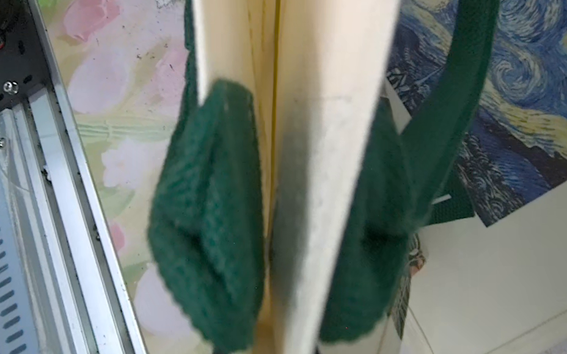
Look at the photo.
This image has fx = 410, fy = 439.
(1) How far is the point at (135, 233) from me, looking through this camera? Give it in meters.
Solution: The depth is 0.354m.
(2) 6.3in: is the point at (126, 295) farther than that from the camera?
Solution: Yep.
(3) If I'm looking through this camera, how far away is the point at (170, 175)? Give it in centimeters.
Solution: I'd estimate 6.5cm.
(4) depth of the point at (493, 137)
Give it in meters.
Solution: It's roughly 0.294m from the lens.
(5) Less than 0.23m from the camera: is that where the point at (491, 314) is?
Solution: Nope.
